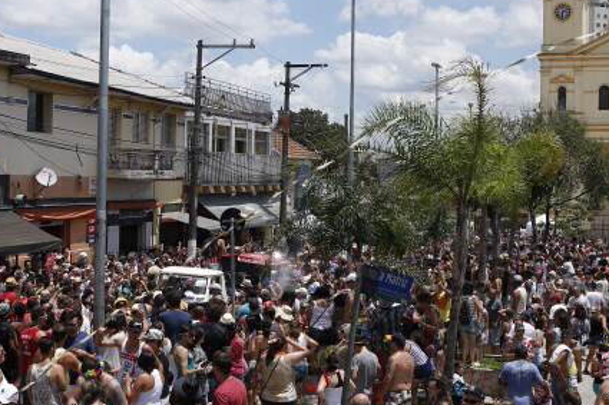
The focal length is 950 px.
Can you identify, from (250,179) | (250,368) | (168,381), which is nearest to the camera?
(168,381)

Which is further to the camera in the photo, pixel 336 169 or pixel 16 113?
pixel 16 113

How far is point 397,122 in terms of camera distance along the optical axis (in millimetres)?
12312

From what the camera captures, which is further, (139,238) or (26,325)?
(139,238)

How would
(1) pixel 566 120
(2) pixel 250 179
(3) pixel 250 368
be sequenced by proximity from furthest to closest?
(1) pixel 566 120
(2) pixel 250 179
(3) pixel 250 368

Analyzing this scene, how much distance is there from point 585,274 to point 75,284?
515 inches

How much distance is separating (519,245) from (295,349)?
26.8 m

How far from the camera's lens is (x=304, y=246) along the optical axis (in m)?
16.9

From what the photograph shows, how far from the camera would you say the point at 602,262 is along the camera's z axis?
2423 cm

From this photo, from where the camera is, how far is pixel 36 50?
3432cm

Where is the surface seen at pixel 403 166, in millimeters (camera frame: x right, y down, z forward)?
(1292, -471, 12519)

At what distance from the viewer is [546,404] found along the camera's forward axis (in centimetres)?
1103

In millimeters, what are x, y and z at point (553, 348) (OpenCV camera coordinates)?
(3304, 1934, 12868)

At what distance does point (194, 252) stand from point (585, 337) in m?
14.1

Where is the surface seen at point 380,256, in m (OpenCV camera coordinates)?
(1.11, 0.79, 14.01)

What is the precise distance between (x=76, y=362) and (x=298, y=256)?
35.4ft

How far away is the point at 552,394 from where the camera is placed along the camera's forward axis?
12008 millimetres

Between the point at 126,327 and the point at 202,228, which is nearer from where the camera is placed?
the point at 126,327

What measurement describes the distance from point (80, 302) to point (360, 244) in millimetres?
4065

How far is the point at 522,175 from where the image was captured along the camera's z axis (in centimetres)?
1828

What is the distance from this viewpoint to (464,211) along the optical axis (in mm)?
12535

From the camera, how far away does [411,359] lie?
416 inches

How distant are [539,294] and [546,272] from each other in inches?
129
